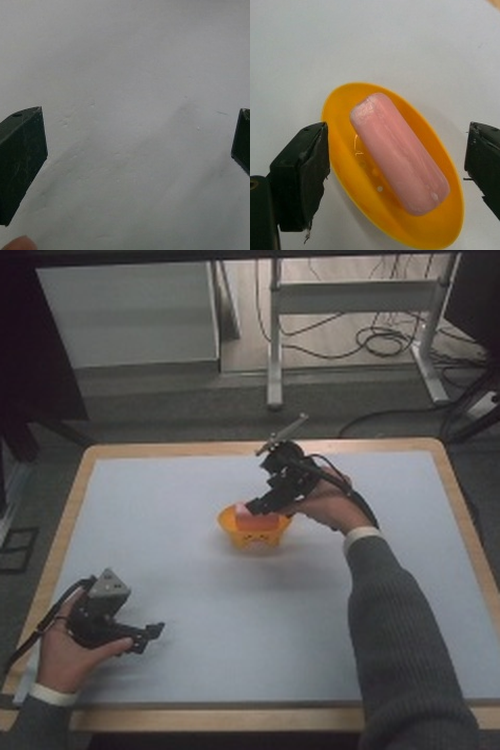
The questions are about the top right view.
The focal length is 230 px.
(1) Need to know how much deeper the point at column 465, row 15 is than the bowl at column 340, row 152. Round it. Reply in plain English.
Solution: My estimate is 0.09 m.
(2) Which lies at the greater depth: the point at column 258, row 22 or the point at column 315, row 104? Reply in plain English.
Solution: The point at column 258, row 22 is more distant.
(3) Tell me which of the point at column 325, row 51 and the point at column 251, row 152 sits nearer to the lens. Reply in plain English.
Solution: It looks like the point at column 251, row 152 is nearer.
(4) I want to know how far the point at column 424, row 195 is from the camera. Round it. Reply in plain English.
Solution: It's roughly 0.14 m from the lens.
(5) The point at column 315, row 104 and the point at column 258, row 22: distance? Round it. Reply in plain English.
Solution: About 0.14 m apart.
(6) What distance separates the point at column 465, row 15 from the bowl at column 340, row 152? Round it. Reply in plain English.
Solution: ~0.22 m
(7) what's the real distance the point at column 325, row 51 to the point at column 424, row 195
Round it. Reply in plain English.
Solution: I get 0.19 m.
